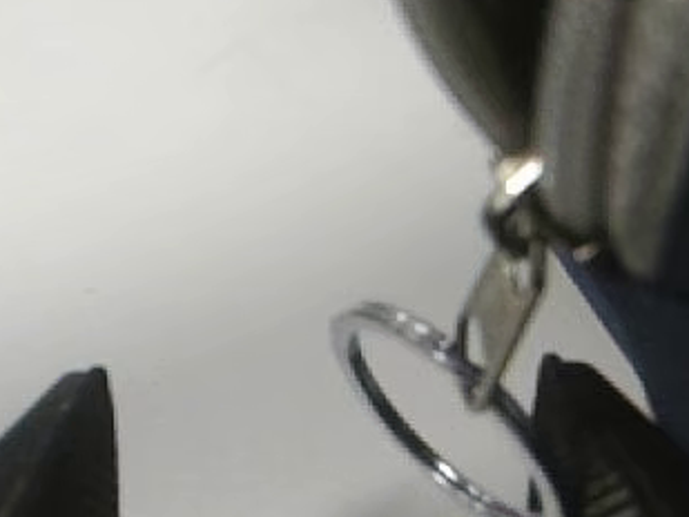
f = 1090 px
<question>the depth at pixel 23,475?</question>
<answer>93 mm</answer>
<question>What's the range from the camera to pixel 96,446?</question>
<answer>108 mm</answer>
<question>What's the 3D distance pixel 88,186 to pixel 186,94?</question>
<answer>30 mm</answer>
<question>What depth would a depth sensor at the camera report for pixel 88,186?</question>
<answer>235 mm</answer>
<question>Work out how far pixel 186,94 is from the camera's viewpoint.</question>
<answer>244 mm</answer>
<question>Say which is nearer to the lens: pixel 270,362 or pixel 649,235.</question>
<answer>pixel 649,235</answer>
